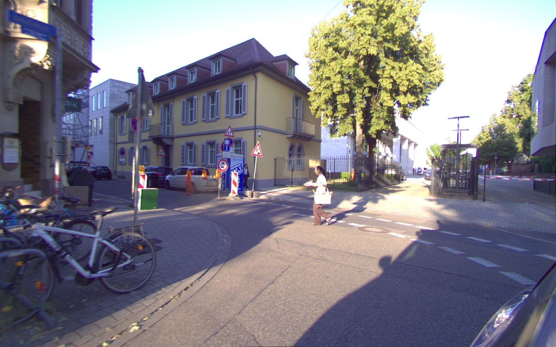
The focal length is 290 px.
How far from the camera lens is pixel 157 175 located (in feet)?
65.6

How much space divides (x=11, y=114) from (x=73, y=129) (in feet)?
34.1

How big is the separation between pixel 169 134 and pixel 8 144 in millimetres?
20269

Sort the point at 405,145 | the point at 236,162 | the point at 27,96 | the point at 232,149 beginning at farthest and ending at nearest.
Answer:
the point at 405,145 > the point at 232,149 > the point at 236,162 > the point at 27,96

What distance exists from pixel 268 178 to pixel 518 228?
14184mm

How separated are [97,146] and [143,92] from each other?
139 feet

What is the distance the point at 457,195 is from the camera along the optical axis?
1537cm

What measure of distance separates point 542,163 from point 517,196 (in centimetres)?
4670

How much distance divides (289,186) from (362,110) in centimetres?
714

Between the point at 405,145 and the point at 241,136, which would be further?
the point at 405,145

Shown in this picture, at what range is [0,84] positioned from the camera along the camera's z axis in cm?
718

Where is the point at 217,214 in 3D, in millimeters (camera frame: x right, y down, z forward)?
(-1836, 1398, 9308)

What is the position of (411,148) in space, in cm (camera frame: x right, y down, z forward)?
(3415, -515, 7173)

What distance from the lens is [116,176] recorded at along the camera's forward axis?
106 ft

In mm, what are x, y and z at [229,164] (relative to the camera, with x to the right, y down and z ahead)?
(-2200, -259, 14146)

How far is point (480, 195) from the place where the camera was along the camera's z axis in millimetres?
15005

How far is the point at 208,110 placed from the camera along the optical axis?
23.1 m

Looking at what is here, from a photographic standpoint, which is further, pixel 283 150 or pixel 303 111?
pixel 303 111

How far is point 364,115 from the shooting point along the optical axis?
77.3ft

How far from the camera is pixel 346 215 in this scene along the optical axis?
9.16m

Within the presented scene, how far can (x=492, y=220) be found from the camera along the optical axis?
30.2 ft

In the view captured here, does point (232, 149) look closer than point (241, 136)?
Yes

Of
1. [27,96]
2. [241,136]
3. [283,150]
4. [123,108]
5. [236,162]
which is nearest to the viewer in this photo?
[27,96]
